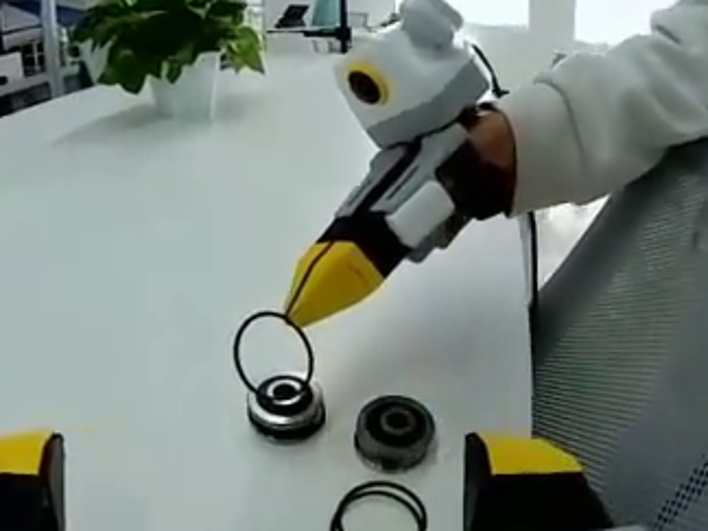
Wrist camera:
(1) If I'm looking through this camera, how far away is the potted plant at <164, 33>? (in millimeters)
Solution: It's roughly 709 millimeters from the lens.
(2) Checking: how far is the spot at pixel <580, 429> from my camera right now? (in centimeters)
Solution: 25.5 centimeters, roughly.
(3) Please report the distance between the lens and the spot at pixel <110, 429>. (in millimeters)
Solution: The depth is 228 millimeters.
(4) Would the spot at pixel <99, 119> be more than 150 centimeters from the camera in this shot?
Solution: no
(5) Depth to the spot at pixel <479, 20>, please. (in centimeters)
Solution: Looks like 499.7 centimeters.
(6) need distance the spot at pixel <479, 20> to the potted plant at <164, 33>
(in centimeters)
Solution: approx 536.3 centimeters
